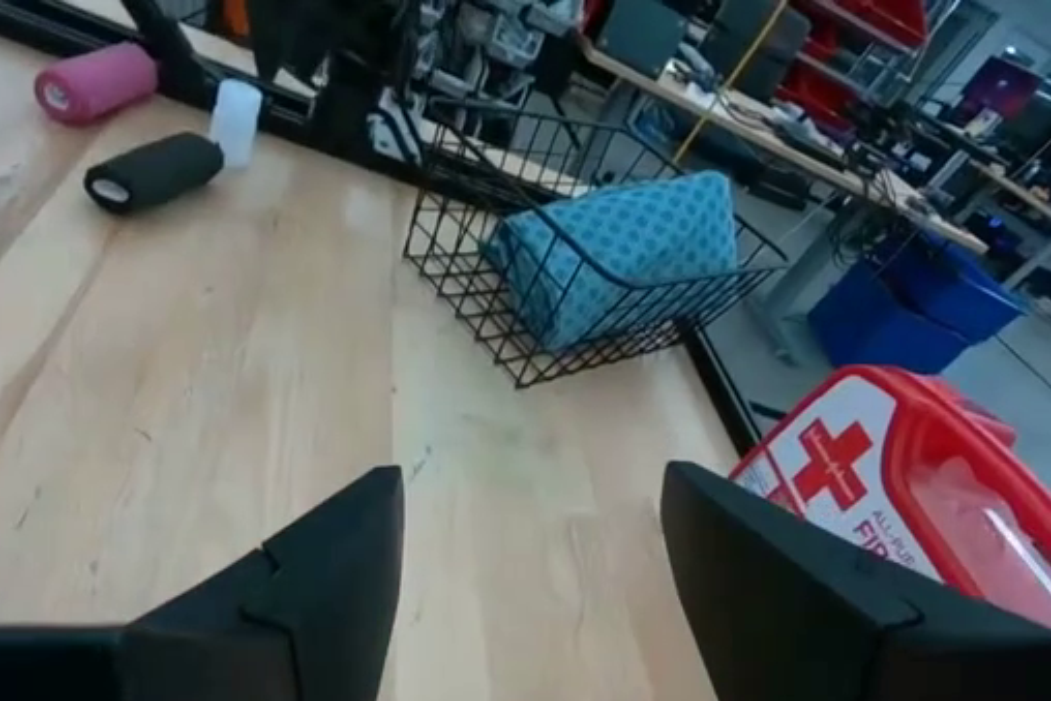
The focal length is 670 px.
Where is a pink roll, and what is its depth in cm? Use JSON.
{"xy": [94, 83], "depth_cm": 49.2}
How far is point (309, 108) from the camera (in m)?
0.640
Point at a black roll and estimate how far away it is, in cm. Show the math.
Location: (158, 172)
Edges: (142, 145), (167, 202)
Span in the image = sqrt((167 - 142)**2 + (202 - 145)**2) = 62 px
True span ~ 4.5 cm
Distance from the camera = focal length * true span / span in the image = 670 * 4.5 / 62 = 48.6 cm
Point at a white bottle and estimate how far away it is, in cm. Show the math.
Location: (236, 112)
Edges: (225, 167), (242, 84)
Span in the image = sqrt((242 - 225)**2 + (167 - 84)**2) = 85 px
True span ~ 6.6 cm
Distance from the camera = focal length * true span / span in the image = 670 * 6.6 / 85 = 52.0 cm
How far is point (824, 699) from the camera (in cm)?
6.5
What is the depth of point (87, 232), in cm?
42.3
